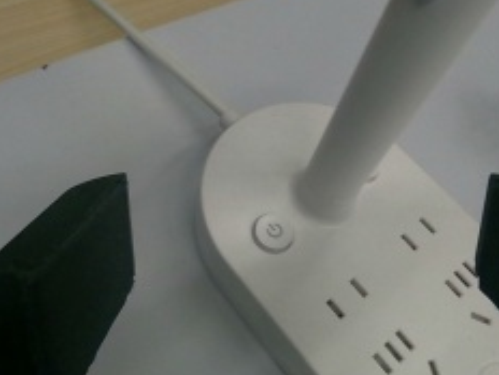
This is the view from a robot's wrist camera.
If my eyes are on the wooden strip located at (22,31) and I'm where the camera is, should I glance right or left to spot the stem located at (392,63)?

Right.

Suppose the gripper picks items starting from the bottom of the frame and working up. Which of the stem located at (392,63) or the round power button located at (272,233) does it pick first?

The round power button.

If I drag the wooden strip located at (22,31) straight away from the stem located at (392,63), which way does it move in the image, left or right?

Left.

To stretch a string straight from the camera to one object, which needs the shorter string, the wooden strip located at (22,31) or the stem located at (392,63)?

The stem.

